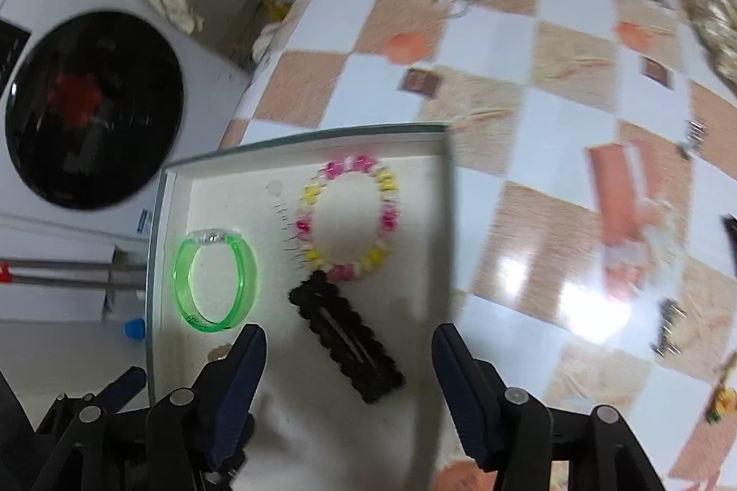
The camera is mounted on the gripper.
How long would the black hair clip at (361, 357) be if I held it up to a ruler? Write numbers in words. three inches
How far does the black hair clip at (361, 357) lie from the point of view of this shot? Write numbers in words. seven inches
